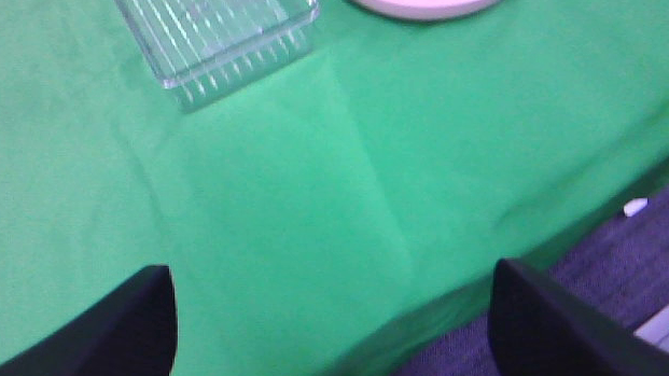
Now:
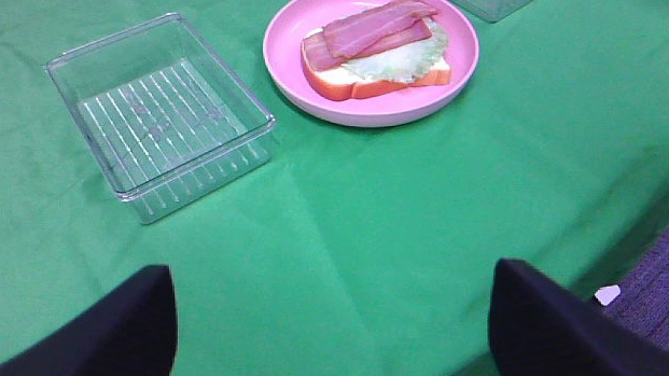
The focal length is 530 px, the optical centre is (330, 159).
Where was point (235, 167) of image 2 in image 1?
[275, 57]
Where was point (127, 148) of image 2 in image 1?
[165, 28]
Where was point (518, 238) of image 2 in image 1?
[564, 150]
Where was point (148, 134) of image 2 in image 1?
[185, 13]
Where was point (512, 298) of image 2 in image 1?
on the gripper
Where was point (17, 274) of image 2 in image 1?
[65, 153]
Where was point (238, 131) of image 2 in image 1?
[279, 17]
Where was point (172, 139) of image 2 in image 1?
[211, 21]
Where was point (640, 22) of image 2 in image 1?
out of view
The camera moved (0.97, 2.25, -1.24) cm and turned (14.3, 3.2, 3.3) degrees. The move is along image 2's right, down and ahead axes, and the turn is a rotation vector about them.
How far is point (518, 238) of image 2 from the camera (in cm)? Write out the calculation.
Match in image 1: (564, 150)
Lens distortion: small
Corrected for the turn = (564, 150) rotated by (-14.3, -3.2, -3.3) degrees = (537, 270)
Disparity in y = 270 - 238 = 32 px
Pixels from centre = 270 - 159 = 111 px
Depth = (focal length * move down - pixels from centre * move ahead) / disparity = (530 * 2.25 - 111 * (-1.24)) / 32 = (1192.5 - (-137.64)) / 32 = 1330.14 / 32 = 41.6 cm
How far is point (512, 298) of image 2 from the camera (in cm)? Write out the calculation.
Match in image 1: it moves with the camera, so can't triangulate
Depth by eye ≈ 10.8 cm
